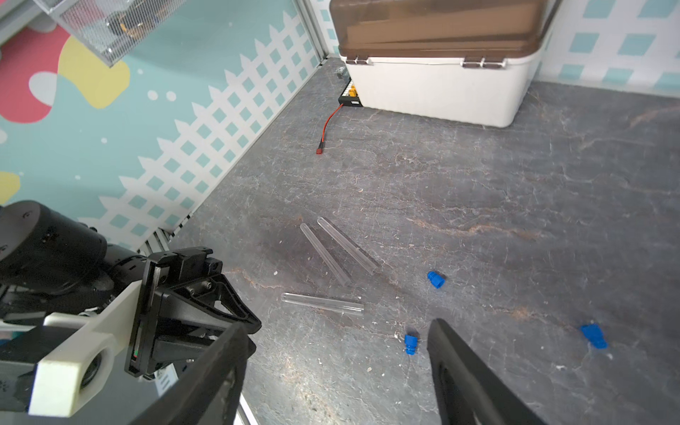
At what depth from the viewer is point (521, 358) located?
27.2cm

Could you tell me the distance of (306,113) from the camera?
66.3 cm

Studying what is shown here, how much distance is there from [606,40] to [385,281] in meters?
0.51

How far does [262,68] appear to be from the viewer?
0.71 metres

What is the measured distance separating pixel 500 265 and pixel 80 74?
31.59 inches

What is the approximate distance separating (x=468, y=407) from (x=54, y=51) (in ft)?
2.40

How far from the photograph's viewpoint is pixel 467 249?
1.138 ft

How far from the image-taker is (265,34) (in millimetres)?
677

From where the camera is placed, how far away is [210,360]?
7.2 cm

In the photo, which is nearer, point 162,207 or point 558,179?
point 558,179

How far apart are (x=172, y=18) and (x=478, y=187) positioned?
707 mm

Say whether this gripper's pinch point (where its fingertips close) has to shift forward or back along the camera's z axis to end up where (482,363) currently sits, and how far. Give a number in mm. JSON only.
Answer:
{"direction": "back", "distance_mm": 27}

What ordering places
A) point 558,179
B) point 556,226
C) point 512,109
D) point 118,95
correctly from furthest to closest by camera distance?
point 118,95 > point 512,109 > point 558,179 > point 556,226

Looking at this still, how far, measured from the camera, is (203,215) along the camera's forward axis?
2.050 ft

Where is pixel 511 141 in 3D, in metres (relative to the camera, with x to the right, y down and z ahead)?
(0.297, -0.101, 0.399)

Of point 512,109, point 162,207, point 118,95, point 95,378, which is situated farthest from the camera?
point 162,207

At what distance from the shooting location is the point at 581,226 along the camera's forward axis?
309 millimetres

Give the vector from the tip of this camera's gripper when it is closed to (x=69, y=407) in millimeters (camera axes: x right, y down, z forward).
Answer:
(-150, 56, 39)

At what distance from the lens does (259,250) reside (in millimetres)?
496

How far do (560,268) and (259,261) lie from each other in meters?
0.47

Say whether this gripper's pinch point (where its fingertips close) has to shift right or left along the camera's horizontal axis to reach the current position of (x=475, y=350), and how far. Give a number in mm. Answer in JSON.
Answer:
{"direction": "right", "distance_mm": 172}

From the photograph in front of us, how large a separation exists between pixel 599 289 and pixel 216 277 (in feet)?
1.42

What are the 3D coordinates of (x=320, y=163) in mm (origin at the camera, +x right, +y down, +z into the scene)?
(-32, -92, 548)

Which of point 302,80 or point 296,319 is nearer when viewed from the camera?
point 296,319

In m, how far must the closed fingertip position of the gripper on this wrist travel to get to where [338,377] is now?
0.29

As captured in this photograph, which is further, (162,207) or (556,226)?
(162,207)

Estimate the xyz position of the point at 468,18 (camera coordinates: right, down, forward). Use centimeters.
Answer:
(18.4, -24.1, 32.7)
